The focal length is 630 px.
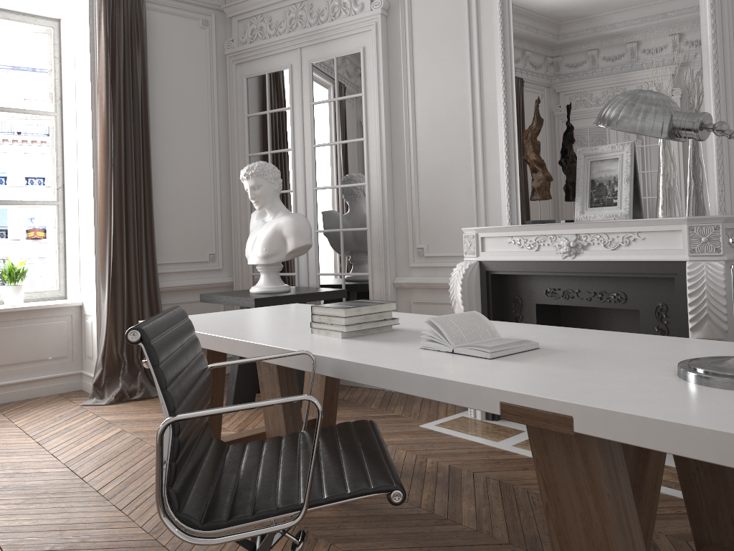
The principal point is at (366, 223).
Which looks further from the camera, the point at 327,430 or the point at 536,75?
the point at 536,75

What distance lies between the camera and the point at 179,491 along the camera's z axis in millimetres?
1353

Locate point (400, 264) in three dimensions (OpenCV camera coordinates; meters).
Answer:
(0.24, 0.29, 4.59)

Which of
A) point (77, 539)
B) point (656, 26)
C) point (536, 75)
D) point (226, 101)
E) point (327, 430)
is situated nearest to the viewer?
point (327, 430)

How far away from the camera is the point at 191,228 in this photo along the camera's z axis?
17.3 ft

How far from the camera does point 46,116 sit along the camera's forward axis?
5189mm

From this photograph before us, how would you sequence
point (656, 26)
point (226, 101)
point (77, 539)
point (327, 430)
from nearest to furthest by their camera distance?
point (327, 430)
point (77, 539)
point (656, 26)
point (226, 101)

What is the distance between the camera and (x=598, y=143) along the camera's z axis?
360cm

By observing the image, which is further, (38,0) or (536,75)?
(38,0)

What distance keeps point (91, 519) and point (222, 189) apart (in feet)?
10.7

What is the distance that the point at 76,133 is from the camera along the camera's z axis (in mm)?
5032

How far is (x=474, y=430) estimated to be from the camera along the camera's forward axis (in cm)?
355

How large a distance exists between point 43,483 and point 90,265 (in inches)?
84.2

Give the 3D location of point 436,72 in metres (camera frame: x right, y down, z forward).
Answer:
(0.49, -1.06, 4.43)

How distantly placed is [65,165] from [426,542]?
4.33 metres

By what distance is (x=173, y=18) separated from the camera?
5.25m

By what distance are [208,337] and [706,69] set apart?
270cm

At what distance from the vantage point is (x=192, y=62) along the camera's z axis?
5.33m

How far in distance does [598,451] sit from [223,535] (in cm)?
80

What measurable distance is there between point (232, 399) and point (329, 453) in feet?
9.13

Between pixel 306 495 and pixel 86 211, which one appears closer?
pixel 306 495

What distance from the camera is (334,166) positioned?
4849mm

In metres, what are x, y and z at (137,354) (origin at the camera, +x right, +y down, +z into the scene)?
(-1.70, 0.96, 4.70)
